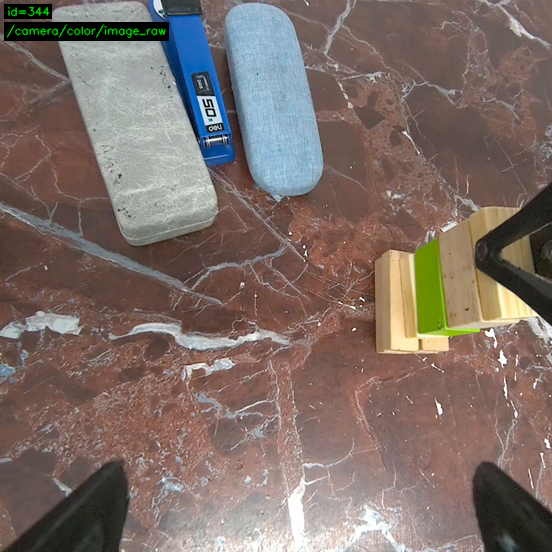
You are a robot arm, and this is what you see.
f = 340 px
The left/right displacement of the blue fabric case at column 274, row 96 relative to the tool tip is 0.7 inches to the left.
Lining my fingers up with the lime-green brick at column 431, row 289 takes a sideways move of 3.6 inches to the right.
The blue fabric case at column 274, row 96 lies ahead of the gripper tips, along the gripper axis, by 9.4 inches.
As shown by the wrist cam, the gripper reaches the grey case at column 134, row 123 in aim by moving up.
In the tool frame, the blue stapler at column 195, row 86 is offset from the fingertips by 2.9 inches to the left, 3.9 inches up and 8.7 inches forward.
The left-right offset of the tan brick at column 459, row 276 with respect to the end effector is 3.9 inches to the right.
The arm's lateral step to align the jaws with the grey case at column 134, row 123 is 4.4 inches to the left.
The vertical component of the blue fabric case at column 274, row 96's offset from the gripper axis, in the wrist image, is 3.7 inches up.
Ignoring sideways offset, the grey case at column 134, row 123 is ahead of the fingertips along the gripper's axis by 7.8 inches.
